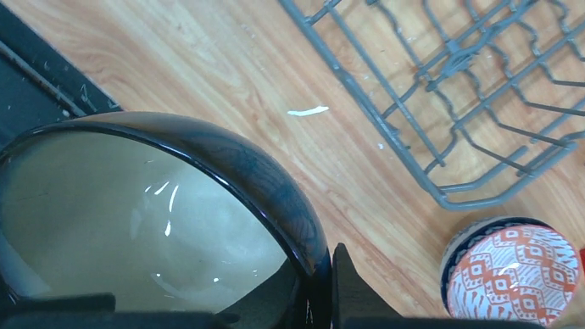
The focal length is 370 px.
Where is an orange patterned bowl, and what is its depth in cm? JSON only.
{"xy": [510, 271], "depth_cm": 36.0}
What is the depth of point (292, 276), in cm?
10.3
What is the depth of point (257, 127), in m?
0.313
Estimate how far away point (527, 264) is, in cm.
35.3
